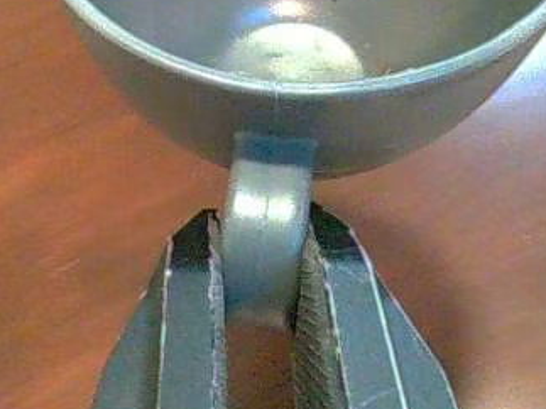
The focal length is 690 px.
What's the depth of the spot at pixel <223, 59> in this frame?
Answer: 171 mm
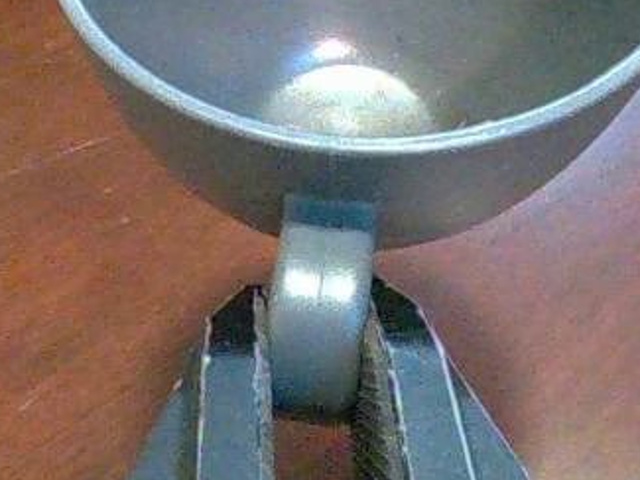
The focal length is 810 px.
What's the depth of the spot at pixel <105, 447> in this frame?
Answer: 210 mm
